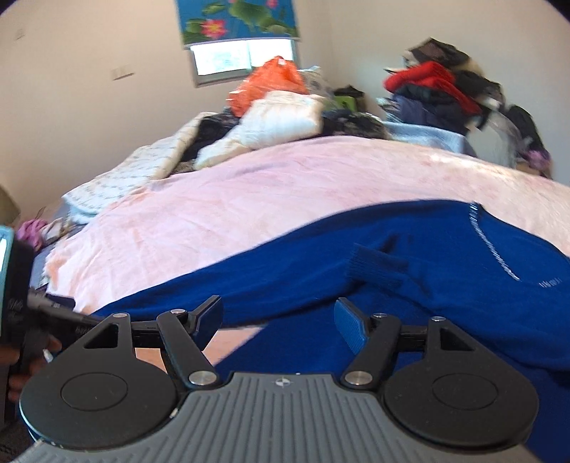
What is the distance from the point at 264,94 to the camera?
1022 millimetres

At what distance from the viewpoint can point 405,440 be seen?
0.036 metres

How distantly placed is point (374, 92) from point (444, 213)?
261.4cm

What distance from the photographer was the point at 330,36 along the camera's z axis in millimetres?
2353

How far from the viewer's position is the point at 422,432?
0.037m

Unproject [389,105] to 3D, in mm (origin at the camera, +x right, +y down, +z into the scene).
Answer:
(738, -922, 1568)

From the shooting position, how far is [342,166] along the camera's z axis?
608 millimetres

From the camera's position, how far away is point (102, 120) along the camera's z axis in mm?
1581

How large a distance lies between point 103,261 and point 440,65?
1990 millimetres

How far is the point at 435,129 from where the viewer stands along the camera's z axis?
82.8 cm

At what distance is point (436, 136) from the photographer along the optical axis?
81.5cm

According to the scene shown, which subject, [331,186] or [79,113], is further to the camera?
[79,113]

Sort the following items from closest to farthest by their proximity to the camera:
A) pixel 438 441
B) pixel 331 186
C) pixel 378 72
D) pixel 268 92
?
pixel 438 441 < pixel 331 186 < pixel 268 92 < pixel 378 72

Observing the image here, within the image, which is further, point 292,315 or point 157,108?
point 157,108

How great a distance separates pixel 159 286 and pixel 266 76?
1190 millimetres

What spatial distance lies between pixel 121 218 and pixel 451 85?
1.884 metres

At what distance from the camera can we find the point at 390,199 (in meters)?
0.442

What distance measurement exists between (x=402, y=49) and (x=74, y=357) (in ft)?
9.204

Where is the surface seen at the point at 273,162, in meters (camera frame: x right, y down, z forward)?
(-0.025, -0.205, 0.689)

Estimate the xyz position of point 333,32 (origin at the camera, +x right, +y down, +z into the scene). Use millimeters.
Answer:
(570, -2323, 2293)

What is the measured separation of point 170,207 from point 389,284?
49.7 cm

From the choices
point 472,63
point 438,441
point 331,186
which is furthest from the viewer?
point 472,63

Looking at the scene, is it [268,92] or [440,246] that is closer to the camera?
[440,246]
